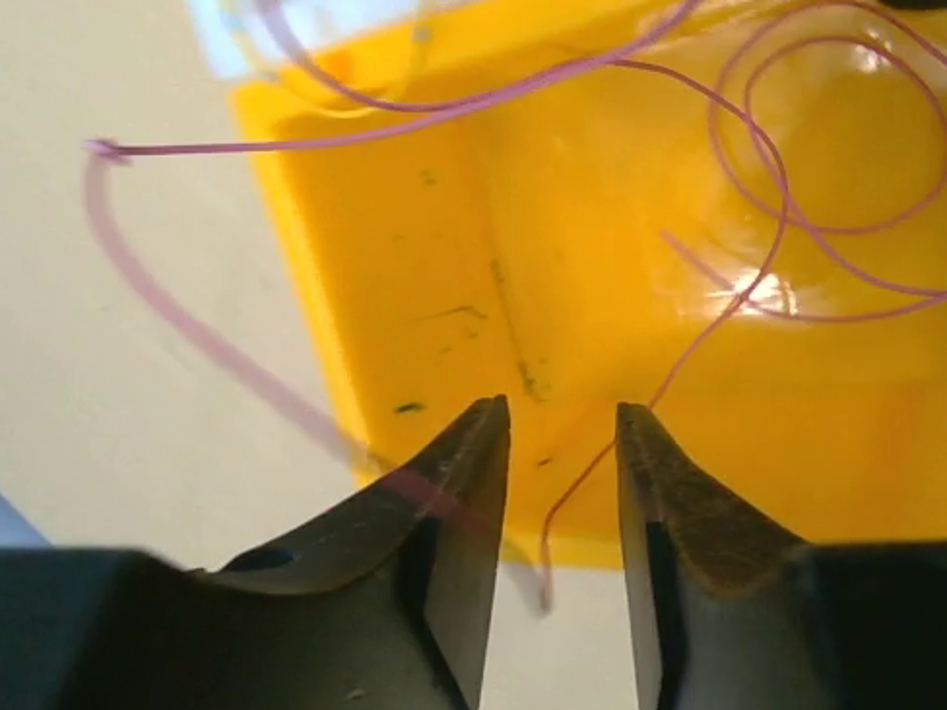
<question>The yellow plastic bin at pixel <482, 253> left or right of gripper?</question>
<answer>left</answer>
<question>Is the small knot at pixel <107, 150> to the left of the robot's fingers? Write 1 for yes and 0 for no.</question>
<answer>1</answer>
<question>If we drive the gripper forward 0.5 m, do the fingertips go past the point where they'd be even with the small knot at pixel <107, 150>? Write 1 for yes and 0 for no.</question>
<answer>1</answer>
